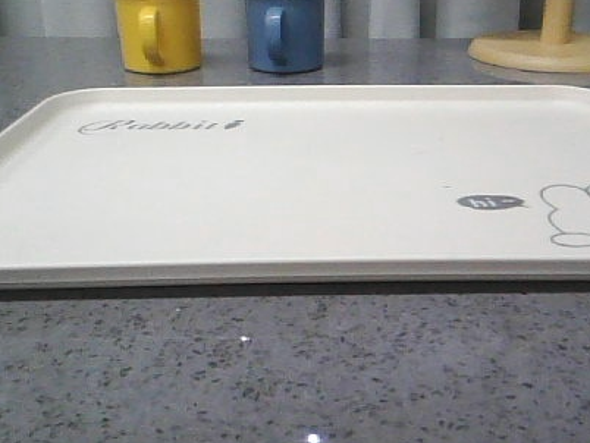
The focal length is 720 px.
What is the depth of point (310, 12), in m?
0.604
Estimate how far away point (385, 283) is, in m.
0.275
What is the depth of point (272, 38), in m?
0.583
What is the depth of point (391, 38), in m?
0.774
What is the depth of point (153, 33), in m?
0.577
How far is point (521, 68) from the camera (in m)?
0.628
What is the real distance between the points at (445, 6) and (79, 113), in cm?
44.4
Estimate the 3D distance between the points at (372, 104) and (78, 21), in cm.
42.0
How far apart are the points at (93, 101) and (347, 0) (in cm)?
40.4
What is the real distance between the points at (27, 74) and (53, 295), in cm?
68.0
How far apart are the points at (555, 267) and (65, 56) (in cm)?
66.7
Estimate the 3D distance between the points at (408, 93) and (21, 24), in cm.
55.0
